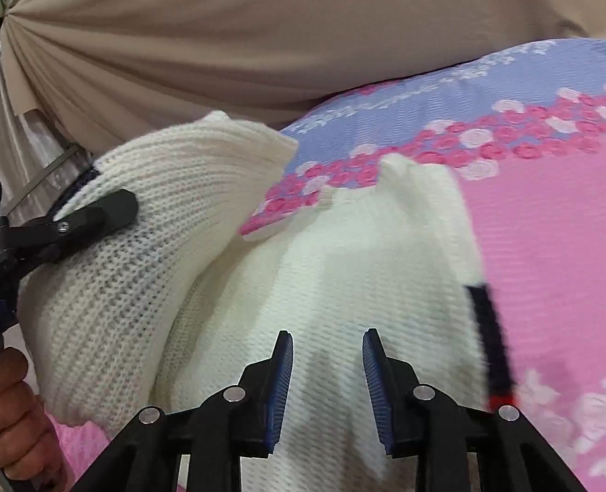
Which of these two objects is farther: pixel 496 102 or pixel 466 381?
pixel 496 102

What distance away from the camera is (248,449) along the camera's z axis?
0.062m

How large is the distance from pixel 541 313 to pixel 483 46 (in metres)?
0.492

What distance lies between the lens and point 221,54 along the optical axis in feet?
1.540

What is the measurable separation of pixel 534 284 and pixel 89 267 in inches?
9.37

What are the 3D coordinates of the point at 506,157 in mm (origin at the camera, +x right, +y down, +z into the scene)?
(185, -87, 212)

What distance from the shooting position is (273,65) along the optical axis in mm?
484

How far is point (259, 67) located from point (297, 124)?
145 mm

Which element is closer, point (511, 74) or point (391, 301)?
point (391, 301)

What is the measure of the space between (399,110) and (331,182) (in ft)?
0.553

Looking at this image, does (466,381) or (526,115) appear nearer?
(466,381)

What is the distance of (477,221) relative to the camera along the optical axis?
0.188 m

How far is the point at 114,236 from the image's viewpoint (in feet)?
0.386

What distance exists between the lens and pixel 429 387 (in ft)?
0.243

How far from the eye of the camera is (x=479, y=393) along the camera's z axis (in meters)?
0.096

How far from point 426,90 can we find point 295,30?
25.4 centimetres

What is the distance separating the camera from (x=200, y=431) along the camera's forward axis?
6.0 cm

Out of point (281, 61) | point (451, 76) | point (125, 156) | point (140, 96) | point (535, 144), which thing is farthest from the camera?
point (140, 96)

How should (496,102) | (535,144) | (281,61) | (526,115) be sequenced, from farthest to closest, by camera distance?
1. (281,61)
2. (496,102)
3. (526,115)
4. (535,144)

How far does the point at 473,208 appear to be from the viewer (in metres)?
0.198

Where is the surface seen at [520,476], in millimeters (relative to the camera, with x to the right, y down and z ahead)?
(49, 52, 35)

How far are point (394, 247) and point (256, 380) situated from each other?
118 millimetres

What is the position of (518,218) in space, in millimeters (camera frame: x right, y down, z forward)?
(154, -23, 167)
